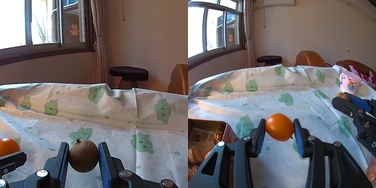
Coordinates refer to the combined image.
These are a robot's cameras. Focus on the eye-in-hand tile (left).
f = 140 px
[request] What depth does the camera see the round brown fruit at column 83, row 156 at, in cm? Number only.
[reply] 10
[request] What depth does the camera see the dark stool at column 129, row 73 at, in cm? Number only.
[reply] 180
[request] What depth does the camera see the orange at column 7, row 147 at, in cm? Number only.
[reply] 15
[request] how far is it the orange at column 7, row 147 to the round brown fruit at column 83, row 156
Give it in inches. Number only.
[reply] 4
